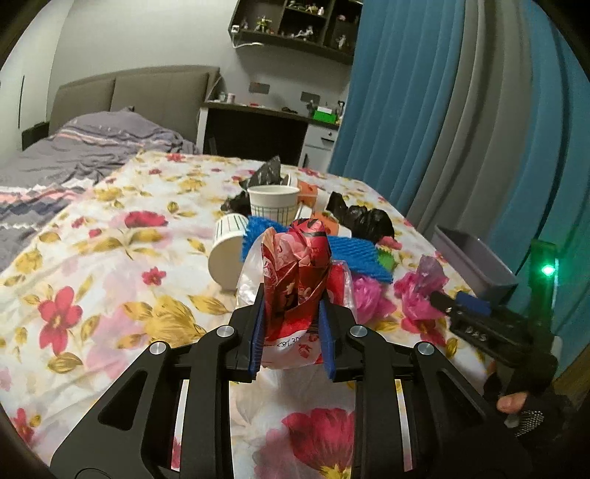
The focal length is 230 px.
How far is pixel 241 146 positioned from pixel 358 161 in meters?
0.920

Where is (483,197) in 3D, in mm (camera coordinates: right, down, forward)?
(568, -111, 480)

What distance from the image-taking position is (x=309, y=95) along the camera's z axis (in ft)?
5.685

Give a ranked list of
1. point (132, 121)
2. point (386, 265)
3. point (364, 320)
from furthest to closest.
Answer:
1. point (132, 121)
2. point (386, 265)
3. point (364, 320)

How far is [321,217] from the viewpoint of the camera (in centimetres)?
29.5

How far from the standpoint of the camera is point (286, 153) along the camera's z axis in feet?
5.070

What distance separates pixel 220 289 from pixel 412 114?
3.034ft

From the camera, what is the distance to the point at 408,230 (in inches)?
20.07

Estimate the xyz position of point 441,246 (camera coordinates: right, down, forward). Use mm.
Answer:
(348, 26, 439)

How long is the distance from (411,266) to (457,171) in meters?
0.437

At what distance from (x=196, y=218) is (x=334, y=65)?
2.038 meters

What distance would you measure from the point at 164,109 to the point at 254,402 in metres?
1.847

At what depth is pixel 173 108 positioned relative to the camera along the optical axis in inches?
51.93

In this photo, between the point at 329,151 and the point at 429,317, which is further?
the point at 329,151

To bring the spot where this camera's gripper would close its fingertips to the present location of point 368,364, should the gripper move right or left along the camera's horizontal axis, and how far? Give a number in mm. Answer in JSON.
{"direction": "right", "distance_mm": 24}

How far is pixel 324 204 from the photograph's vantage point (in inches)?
16.23

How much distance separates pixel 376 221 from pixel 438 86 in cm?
69.1

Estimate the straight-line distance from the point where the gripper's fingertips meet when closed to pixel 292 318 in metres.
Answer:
0.027

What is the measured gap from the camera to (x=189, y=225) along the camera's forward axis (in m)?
0.319

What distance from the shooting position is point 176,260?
25.1 cm

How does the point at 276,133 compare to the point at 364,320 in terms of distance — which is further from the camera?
the point at 276,133

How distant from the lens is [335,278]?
0.118 meters

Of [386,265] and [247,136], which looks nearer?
[386,265]

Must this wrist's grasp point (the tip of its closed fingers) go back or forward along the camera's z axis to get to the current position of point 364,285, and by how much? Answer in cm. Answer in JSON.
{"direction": "forward", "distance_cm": 8.8}

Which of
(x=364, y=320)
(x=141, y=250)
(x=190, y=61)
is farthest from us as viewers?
(x=190, y=61)

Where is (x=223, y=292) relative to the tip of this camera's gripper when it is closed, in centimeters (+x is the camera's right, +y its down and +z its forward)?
(-7.5, 2.7, 10.1)

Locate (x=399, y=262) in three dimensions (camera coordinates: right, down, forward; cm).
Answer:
(19.2, 5.0, 36.8)
